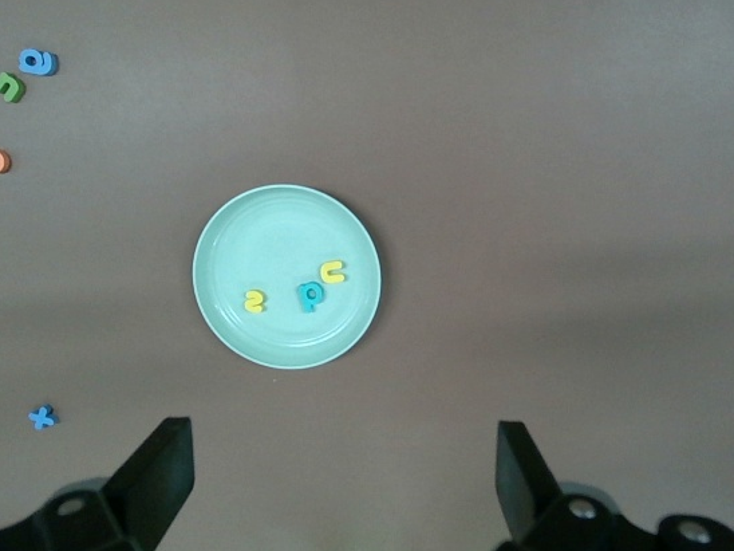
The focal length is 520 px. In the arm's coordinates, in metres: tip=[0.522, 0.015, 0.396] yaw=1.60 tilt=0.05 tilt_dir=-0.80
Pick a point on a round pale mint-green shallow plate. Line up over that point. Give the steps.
Round pale mint-green shallow plate: at (268, 241)
Going straight down, the gripper lands at: (384, 243)
Gap right in the image ≈ -0.124 m
Gap up in the image ≈ 0.004 m
Image right, in the arm's axes = (cos(yaw), sin(yaw)) = (cos(1.60), sin(1.60)) = (-0.029, 1.000)
Image up, in the arm's axes = (-sin(yaw), cos(yaw)) = (-1.000, -0.029)
Move = gap right * image right + gap up * image up = -0.124 * (-0.029, 1.000) + 0.004 * (-1.000, -0.029) = (0.000, -0.124) m
Goal = tip + move = (0.522, 0.015) + (0.000, -0.124) = (0.522, -0.109) m
Length of the move = sqrt(0.000^2 + (-0.124)^2) = 0.124 m
Lined up to begin with (within 0.02 m)? 0.124 >= 0.02, so no
